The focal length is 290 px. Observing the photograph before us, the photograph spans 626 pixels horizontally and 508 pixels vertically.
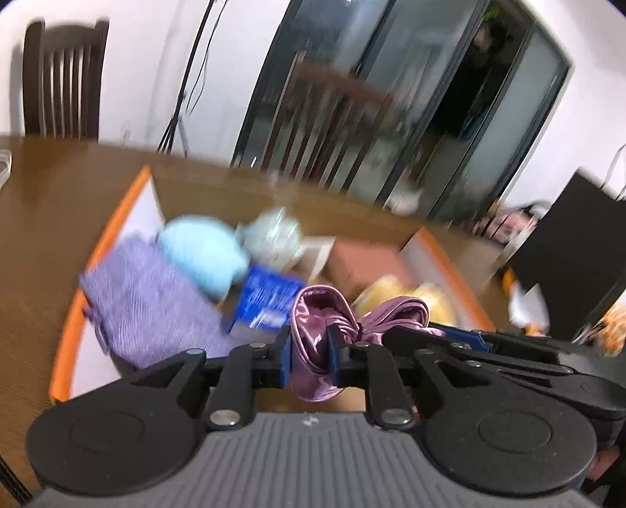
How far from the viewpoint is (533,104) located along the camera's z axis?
1729mm

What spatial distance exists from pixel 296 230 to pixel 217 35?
5.198 feet

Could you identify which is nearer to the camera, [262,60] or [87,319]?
[87,319]

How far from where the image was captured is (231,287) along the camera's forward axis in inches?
9.97

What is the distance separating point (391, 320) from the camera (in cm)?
17.1

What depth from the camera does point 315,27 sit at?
135.2cm

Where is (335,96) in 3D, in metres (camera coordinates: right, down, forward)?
(0.091, -0.613, 0.960)

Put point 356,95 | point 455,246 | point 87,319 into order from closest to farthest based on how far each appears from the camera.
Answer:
point 87,319 < point 455,246 < point 356,95

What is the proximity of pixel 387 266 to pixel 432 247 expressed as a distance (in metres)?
0.065

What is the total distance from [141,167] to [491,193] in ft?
9.210

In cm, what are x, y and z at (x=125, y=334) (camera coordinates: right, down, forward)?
(-10.3, 4.1, 13.5)

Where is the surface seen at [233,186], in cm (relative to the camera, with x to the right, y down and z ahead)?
(-7.7, -7.4, 27.6)

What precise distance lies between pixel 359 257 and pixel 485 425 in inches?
11.05

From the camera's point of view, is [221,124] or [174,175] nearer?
[174,175]

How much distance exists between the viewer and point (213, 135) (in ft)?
5.245

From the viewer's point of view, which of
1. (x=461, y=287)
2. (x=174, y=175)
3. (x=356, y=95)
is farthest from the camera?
(x=356, y=95)

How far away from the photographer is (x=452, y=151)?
2.256 metres

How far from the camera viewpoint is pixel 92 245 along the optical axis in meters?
0.227

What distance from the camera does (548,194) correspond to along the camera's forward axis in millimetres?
2079

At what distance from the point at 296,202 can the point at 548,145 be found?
2.880m

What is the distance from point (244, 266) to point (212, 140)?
1.651m

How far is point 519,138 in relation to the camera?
1.955 m

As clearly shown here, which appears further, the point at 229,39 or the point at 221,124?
the point at 221,124
